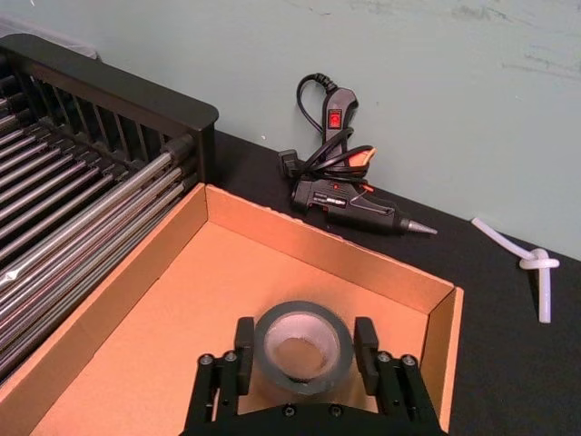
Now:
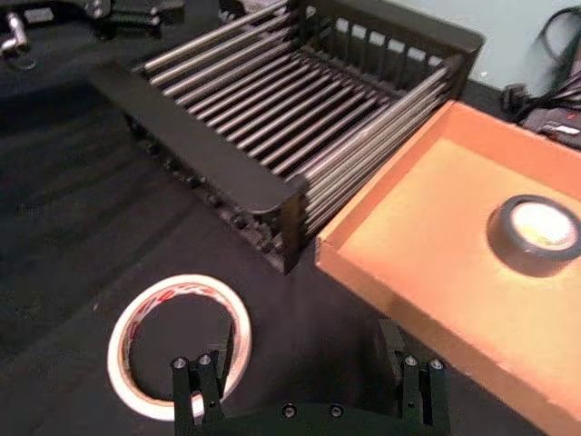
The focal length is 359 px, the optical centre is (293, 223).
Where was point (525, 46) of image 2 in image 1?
[289, 111]
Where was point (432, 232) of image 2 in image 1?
[178, 367]
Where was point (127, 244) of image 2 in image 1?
out of view
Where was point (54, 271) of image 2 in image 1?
out of view
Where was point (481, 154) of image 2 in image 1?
[252, 239]
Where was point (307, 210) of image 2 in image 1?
out of view
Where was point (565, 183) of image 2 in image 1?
[336, 266]
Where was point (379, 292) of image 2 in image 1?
out of view
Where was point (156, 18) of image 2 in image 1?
out of view
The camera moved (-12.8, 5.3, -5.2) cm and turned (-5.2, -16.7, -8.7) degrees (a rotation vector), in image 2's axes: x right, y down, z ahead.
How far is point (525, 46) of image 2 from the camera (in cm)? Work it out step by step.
Same point in image 1: (289, 111)
Lens distortion: small
With the camera's turn undone = (289, 111) rotated by (5.2, 16.7, 8.7) degrees = (419, 77)
Shift in x = 419 - 525 = -106 px
Pixels from centre = 419 - 293 = 126 px
Depth = (focal length × move right - pixels from centre × move ahead) / shift = (359 × (-12.8) - 126 × (-5.2)) / (-106) = (-4595.2 - (-655.2)) / (-106) = -3940 / (-106) = 37.2 cm
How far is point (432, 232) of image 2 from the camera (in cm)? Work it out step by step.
Same point in image 1: (178, 367)
Lens distortion: small
With the camera's turn undone = (178, 367) rotated by (5.2, 16.7, 8.7) degrees = (272, 314)
Shift in x = 272 - 432 = -160 px
Pixels from centre = 272 - 293 = -21 px
Depth = (focal length × move right - pixels from centre × move ahead) / shift = (359 × (-12.8) - (-21) × (-5.2)) / (-160) = (-4595.2 - 109.2) / (-160) = -4704.4 / (-160) = 29.4 cm
